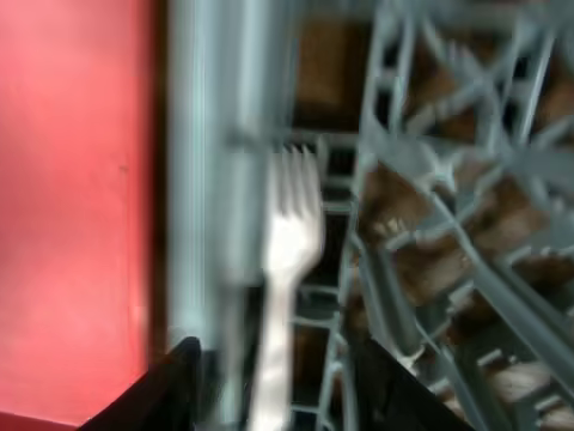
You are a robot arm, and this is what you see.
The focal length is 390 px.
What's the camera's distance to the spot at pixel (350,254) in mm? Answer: 183 mm
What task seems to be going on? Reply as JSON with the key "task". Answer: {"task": "picking up or placing a utensil in a rack"}
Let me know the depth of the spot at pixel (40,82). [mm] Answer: 190 mm
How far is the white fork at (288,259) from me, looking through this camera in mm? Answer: 148 mm
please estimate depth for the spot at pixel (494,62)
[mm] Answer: 155 mm
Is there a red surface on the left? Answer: Yes, there is.
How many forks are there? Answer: There is one fork.
